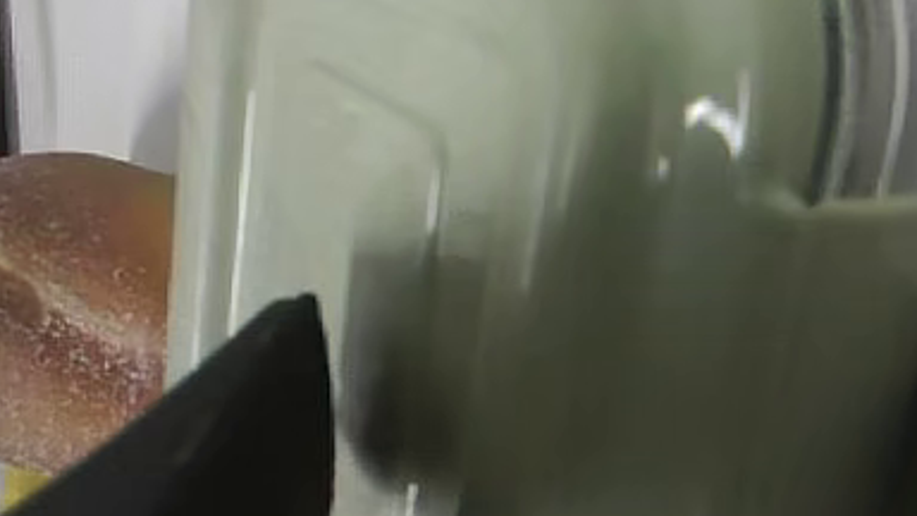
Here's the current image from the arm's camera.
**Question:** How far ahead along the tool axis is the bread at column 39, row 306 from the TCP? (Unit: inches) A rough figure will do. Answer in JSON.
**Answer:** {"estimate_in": 4}

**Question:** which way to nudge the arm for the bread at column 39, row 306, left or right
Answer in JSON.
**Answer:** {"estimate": "left"}

